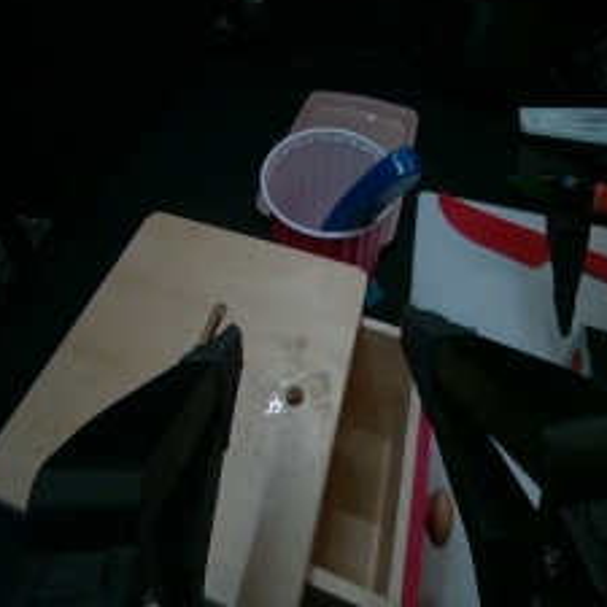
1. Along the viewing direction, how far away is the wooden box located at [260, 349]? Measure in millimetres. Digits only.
192
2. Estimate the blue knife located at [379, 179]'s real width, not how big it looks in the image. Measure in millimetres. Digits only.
19
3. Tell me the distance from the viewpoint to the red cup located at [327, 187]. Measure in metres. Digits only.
0.313
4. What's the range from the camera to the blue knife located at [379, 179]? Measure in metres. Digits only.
0.211
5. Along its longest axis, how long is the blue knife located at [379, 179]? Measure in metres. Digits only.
0.057
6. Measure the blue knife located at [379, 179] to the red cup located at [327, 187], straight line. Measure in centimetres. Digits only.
10.5
